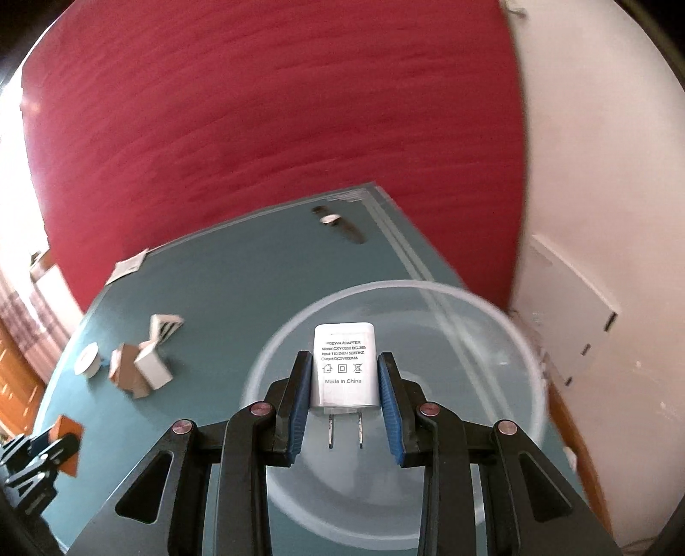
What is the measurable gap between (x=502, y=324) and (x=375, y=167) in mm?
507

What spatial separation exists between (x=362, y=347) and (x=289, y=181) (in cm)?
55.9

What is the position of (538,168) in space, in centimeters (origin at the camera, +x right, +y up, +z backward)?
(57.8, 35.8, -56.0)

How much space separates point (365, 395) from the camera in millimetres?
102

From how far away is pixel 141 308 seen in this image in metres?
0.376

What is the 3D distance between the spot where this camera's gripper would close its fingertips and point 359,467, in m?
0.094

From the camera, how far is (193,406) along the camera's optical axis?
213mm

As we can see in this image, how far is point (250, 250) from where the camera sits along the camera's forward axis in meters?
0.439

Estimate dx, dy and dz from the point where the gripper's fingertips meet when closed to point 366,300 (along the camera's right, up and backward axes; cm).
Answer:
(2.1, 2.7, -12.3)

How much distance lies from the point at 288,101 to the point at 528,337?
1.058m

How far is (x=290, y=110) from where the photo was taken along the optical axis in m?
0.478

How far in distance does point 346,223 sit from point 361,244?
56 millimetres

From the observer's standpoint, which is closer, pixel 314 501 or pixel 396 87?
pixel 314 501

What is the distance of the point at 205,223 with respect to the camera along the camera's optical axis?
0.602 metres

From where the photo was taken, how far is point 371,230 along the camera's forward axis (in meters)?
0.409

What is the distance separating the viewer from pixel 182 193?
547 mm

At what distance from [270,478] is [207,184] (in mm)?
633

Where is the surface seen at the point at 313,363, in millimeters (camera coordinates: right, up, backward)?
(-13, -32, -112)

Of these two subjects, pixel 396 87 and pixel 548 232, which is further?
pixel 548 232

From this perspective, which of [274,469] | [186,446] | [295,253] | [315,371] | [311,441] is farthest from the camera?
[295,253]

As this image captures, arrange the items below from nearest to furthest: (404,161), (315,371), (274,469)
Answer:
(315,371) → (274,469) → (404,161)

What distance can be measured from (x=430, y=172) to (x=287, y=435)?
0.670 meters

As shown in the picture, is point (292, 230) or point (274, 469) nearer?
point (274, 469)

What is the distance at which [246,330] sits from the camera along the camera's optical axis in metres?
0.286

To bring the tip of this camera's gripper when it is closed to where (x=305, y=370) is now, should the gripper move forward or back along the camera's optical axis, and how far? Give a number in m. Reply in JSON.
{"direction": "back", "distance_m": 0.027}

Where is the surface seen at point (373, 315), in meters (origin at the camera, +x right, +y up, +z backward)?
(0.029, -0.025, -0.255)

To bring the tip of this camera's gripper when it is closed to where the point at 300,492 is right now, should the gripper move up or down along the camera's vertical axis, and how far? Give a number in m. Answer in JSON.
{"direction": "down", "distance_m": 0.096}
